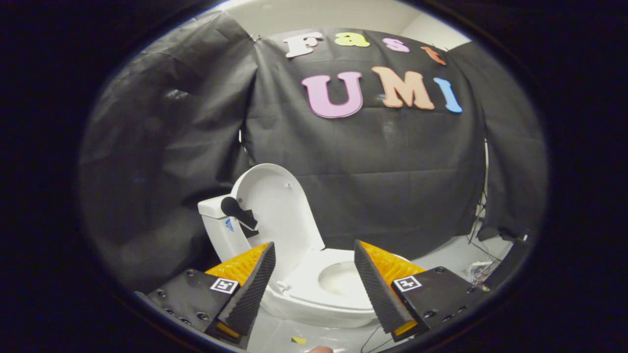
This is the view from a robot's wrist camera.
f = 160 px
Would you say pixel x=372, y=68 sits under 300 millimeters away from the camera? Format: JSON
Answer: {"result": false}
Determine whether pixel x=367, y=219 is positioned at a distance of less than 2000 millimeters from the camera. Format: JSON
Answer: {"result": true}
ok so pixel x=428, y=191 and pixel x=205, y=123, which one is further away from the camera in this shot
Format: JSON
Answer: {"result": "pixel x=428, y=191"}
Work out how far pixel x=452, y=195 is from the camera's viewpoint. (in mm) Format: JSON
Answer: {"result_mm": 678}
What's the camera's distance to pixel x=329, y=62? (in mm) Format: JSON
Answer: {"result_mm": 634}
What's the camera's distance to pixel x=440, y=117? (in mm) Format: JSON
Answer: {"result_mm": 619}
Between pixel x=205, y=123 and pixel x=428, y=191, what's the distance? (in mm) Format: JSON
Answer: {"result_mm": 1077}
